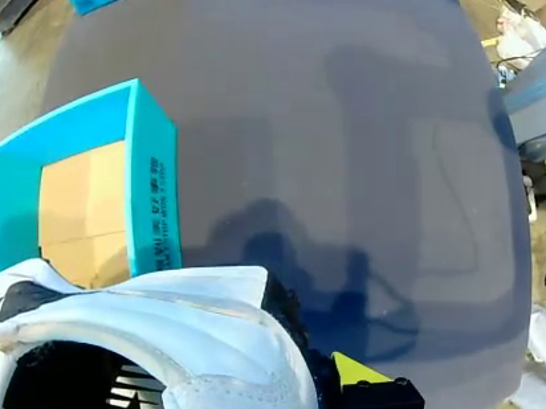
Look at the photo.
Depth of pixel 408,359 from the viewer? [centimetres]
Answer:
The camera is 35.7 cm from pixel 408,359.
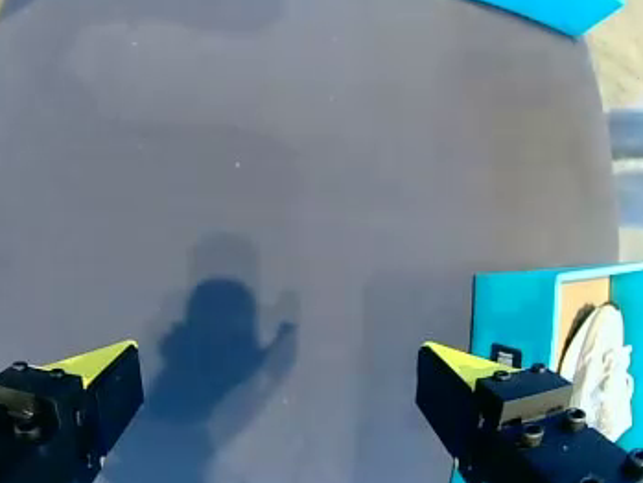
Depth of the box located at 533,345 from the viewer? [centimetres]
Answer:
The camera is 33.6 cm from the box located at 533,345.
